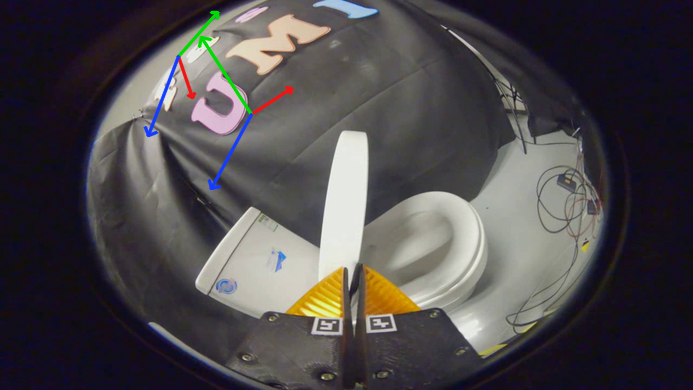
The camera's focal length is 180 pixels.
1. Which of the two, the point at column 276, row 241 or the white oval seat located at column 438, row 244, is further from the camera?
the point at column 276, row 241
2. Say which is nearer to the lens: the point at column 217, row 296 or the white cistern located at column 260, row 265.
the point at column 217, row 296
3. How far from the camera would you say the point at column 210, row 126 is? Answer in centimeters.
59 centimetres
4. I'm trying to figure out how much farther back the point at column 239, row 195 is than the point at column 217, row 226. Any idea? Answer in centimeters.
10 centimetres
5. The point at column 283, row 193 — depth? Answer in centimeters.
78 centimetres
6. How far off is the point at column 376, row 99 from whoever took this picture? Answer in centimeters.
54 centimetres
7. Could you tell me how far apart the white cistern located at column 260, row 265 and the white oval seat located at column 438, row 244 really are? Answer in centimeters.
44 centimetres
